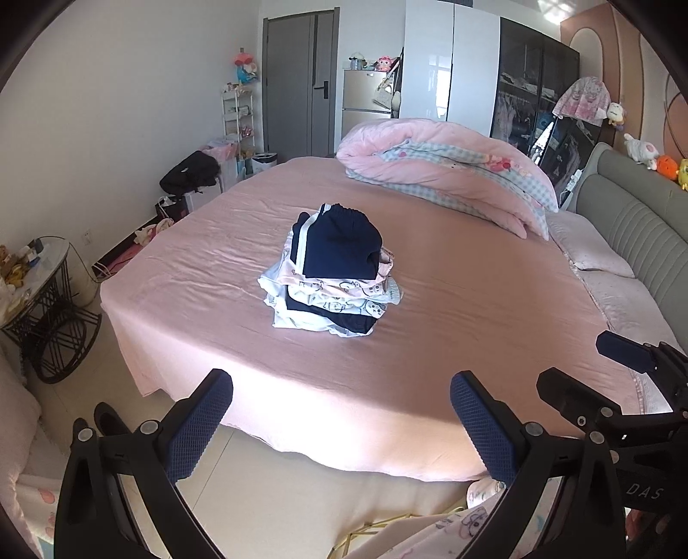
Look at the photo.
Prompt: In this image, which is closer: the point at (541, 365) or the point at (425, 121)?
Response: The point at (541, 365).

Prompt: Quick one: depth of the point at (133, 304) in meters?
Response: 0.487 metres.

Prompt: How far does the point at (296, 179) lie from the point of view of this shot in meters?
Response: 1.151 metres.

Prompt: The point at (399, 211) — depth in meters?
Response: 0.916 metres.

Prompt: Give me the range from the camera to the point at (247, 438). (Unit: meters)
Response: 0.688 metres.

Prompt: Please tell me the depth of the point at (295, 385) as seen from the camera. (Unit: meters)
Response: 0.397 metres.

